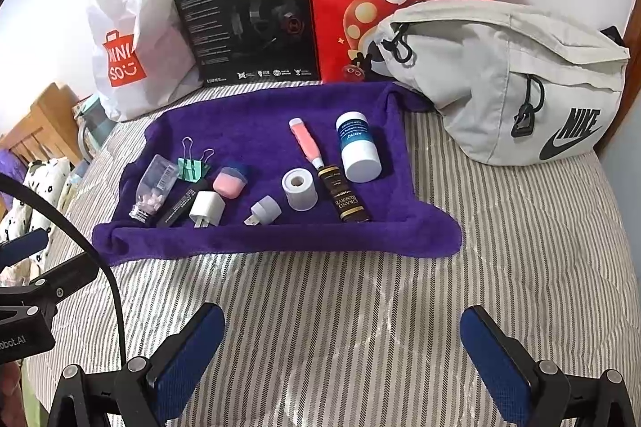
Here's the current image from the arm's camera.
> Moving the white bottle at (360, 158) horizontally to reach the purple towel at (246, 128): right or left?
Left
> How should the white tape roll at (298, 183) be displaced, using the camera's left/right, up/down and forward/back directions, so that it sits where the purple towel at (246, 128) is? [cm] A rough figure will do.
9 cm left; 9 cm up; 8 cm forward
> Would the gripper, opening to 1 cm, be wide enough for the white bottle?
No
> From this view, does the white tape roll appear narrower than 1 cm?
No
